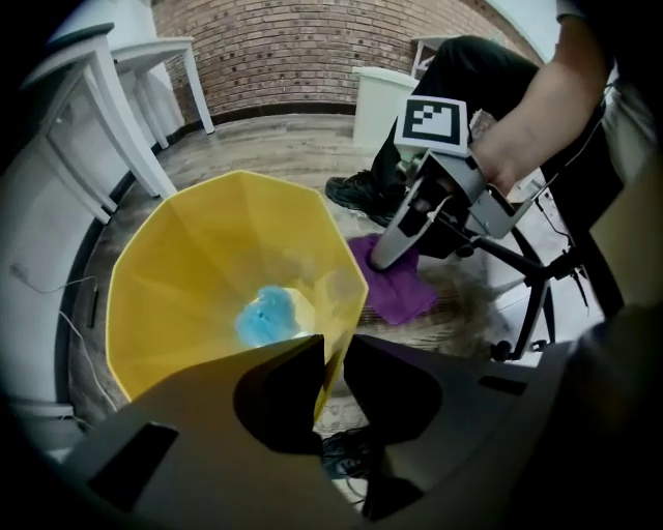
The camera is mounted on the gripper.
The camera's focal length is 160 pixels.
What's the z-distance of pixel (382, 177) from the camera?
The depth is 376 mm.
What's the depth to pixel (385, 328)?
About 354 mm.
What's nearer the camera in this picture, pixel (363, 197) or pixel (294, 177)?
Pixel (363, 197) is closer.
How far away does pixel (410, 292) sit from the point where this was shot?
Somewhere near 153 mm.
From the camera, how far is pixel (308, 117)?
Estimated at 930 mm.
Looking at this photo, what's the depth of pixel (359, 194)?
Around 455 mm.
